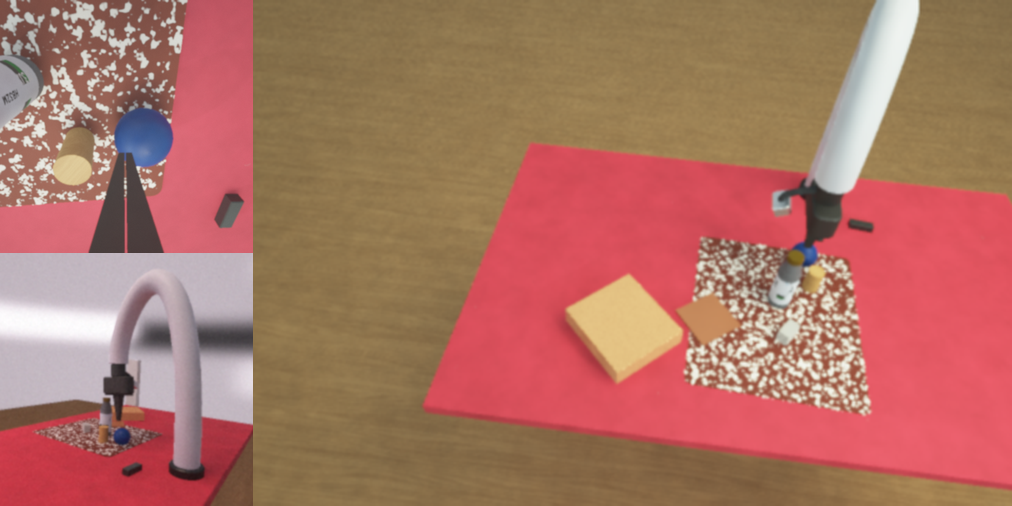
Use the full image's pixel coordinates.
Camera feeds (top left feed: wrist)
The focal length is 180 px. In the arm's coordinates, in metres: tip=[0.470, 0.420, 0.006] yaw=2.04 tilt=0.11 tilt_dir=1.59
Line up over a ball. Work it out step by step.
Ball: at (144, 136)
Spot straight below the gripper: (121, 138)
Gap right in the image ≈ 0.018 m
Gap up in the image ≈ 0.005 m
Image right, in the arm's axes = (cos(yaw), sin(yaw)) = (cos(2.04), sin(2.04)) = (-0.452, 0.892)
Image up, in the arm's axes = (-sin(yaw), cos(yaw)) = (-0.892, -0.452)
Move = gap right · image right + gap up · image up = 0.018 · (-0.452, 0.892) + 0.005 · (-0.892, -0.452) = (-0.013, 0.014) m
Goal = tip + move = (0.470, 0.420) + (-0.013, 0.014) = (0.457, 0.434) m
Distance to move = √((-0.013)² + 0.014²) = 0.019 m
Lined up before the move (within 0.02 m)? 0.019 < 0.02, so yes
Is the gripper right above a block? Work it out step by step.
Block: at (228, 210)
Spot straight below the gripper: (121, 138)
Gap right in the image ≈ 0.154 m
Gap up in the image ≈ -0.143 m
Image right, in the arm's axes = (cos(yaw), sin(yaw)) = (cos(2.04), sin(2.04)) = (-0.452, 0.892)
Image up, in the arm's axes = (-sin(yaw), cos(yaw)) = (-0.892, -0.452)
Move = gap right · image right + gap up · image up = 0.154 · (-0.452, 0.892) + (-0.143) · (-0.892, -0.452) = (0.058, 0.202) m
Goal = tip + move = (0.470, 0.420) + (0.058, 0.202) = (0.528, 0.622) m
Distance to move = √(0.058² + 0.202²) = 0.210 m
Lined up (within 0.02 m)? 0.210 ≥ 0.02, so no
